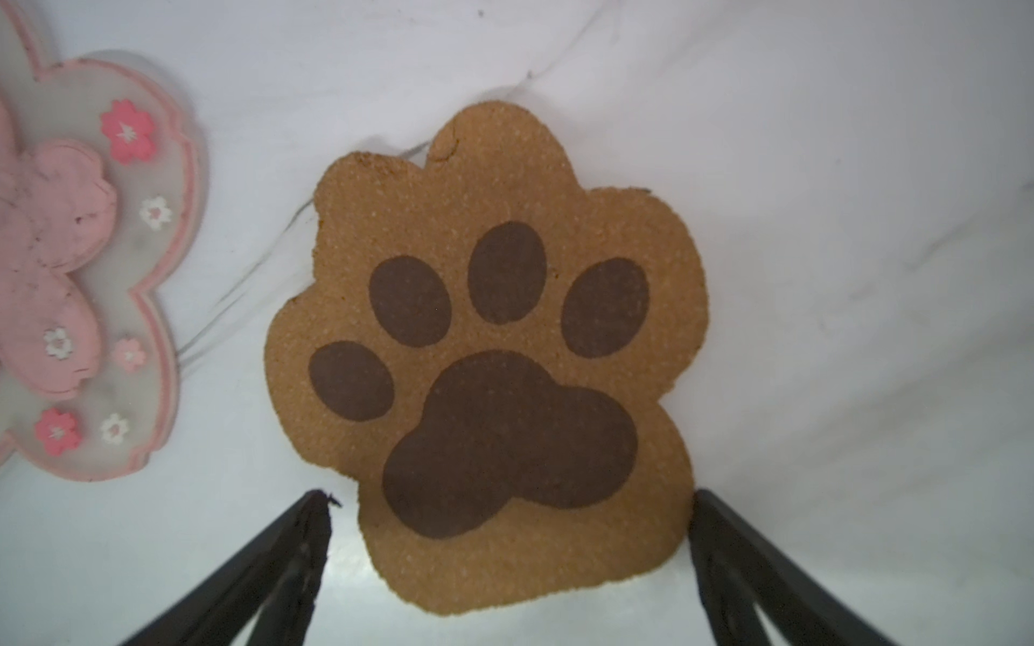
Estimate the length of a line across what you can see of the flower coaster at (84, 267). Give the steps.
Real span ≈ 12.1 cm
Edge pixels: (104, 59), (104, 481)
Span in pixels = 481 − 59 = 422 px
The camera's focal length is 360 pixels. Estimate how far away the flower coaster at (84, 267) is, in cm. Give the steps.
Distance = focal length × real span ÷ span in pixels = 360 × 12.1 ÷ 422 = 10.3 cm
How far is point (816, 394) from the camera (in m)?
0.09
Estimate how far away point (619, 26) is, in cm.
9.2
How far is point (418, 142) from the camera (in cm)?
9.9
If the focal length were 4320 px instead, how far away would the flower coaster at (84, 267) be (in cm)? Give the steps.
Distance = focal length × real span ÷ span in pixels = 4320 × 12.1 ÷ 422 = 123.9 cm
